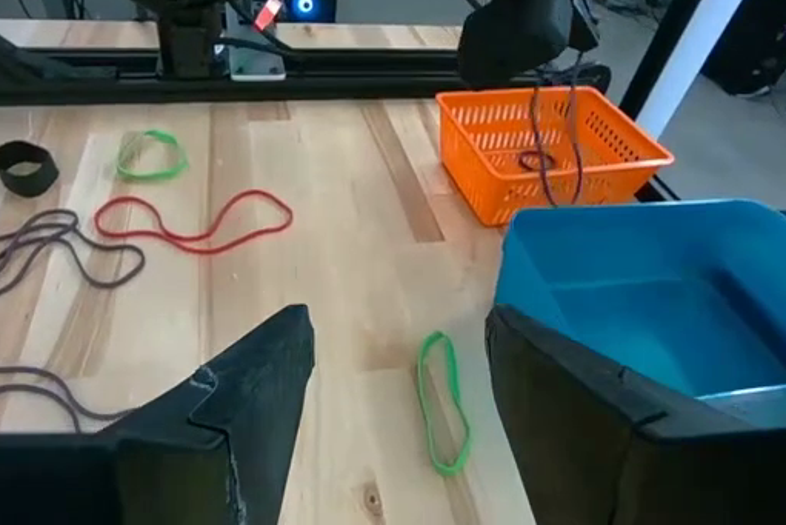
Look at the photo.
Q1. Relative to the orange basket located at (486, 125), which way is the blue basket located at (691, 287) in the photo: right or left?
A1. right

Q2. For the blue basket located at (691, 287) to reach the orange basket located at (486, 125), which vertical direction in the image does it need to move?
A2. up

